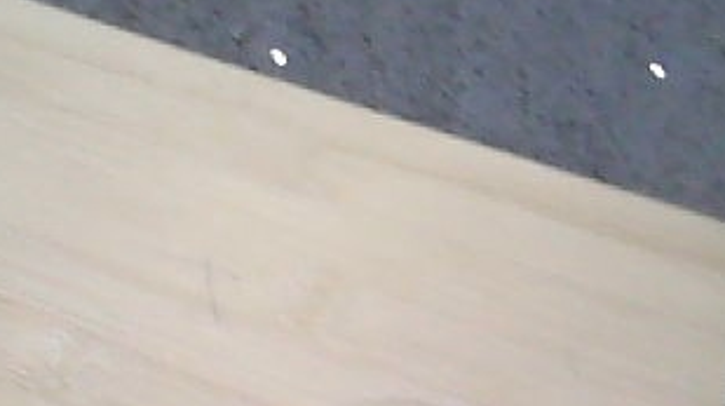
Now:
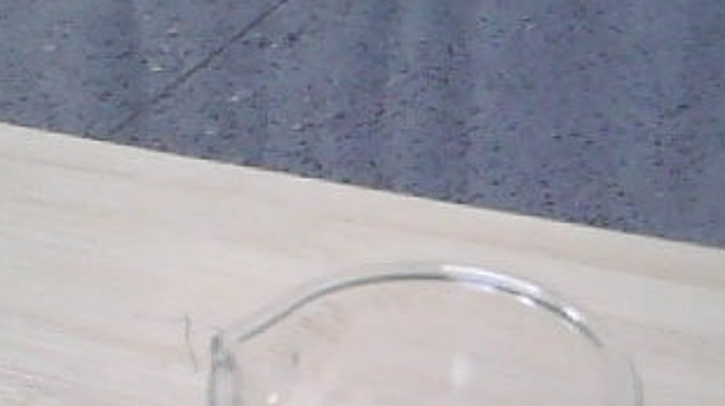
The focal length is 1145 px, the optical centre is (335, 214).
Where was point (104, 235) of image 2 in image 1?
[129, 155]
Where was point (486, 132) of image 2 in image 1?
[475, 2]
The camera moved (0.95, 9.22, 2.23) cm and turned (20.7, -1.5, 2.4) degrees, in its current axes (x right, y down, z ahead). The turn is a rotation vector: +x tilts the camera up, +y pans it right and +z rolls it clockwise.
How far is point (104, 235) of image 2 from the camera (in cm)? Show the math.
Match in image 1: (129, 155)
Lens distortion: small
With the camera's turn undone = (129, 155) rotated by (-20.7, 1.5, -2.4) degrees = (157, 588)
Parallax in y = 588 − 235 = 353 px
Pixels from centre = 588 − 214 = 374 px
Depth = (focal length × move down − pixels from centre × move ahead) / parallax = (1145 × 9.22 − 374 × 2.23) / 353 = (10556.9 − 834.02) / 353 = 9722.88 / 353 = 27.5 cm
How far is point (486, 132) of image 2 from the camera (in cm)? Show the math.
Match in image 1: (475, 2)
Lens distortion: small
With the camera's turn undone = (475, 2) rotated by (-20.7, 1.5, -2.4) degrees = (505, 414)
Parallax in y = 414 − 132 = 282 px
Pixels from centre = 414 − 214 = 200 px
Depth = (focal length × move down − pixels from centre × move ahead) / parallax = (1145 × 9.22 − 200 × 2.23) / 282 = (10556.9 − 446) / 282 = 10110.9 / 282 = 35.9 cm
